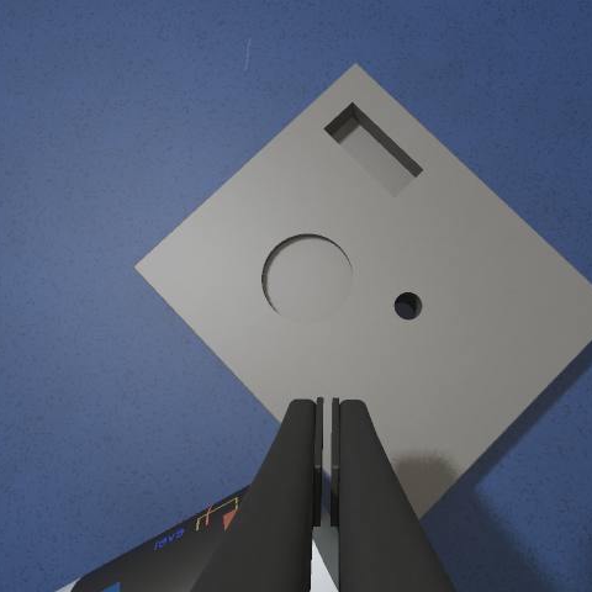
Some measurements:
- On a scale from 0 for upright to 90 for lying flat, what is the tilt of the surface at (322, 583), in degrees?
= 87
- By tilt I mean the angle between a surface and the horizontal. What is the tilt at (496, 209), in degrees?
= 0
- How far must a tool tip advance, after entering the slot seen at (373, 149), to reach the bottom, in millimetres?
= 14
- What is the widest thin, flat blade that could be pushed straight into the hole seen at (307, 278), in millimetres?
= 37
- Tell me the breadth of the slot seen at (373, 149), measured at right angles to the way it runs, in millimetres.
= 17
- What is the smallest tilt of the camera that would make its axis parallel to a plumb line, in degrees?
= 10
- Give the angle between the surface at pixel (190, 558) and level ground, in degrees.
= 46
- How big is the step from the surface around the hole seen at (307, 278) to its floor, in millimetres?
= 5
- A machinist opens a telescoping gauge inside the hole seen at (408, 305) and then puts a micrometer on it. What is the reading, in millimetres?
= 11
